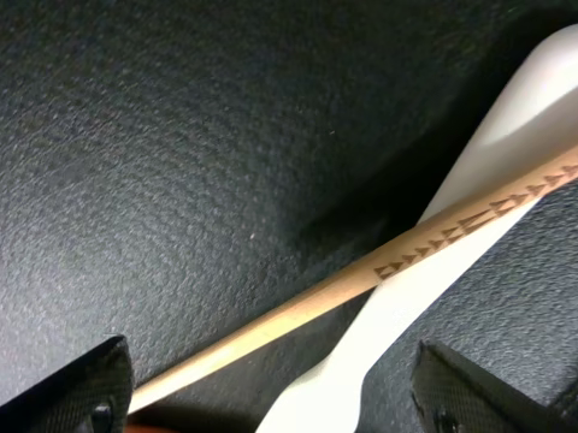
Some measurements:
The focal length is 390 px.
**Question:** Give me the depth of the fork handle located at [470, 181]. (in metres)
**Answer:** 0.098 m

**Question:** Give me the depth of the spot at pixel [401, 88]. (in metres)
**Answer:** 0.100 m

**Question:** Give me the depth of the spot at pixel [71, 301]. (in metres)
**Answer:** 0.148 m

